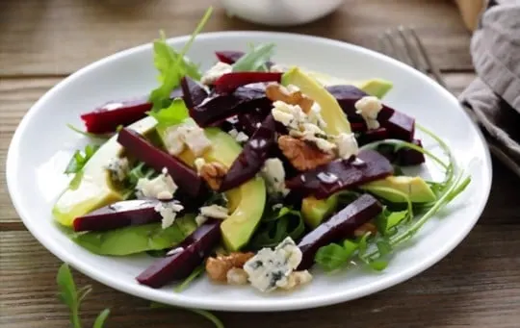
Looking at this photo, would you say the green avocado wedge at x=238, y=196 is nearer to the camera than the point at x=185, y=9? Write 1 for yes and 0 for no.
1
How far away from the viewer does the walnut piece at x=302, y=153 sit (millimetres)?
Approx. 696 mm
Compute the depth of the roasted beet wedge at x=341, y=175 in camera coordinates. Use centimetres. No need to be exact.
Approx. 70 cm
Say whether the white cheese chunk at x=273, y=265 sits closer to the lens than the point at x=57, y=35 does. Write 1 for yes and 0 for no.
1
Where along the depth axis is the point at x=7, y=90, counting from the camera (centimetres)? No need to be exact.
Approx. 85 cm
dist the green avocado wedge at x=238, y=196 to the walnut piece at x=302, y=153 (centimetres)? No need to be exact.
Approx. 4 cm
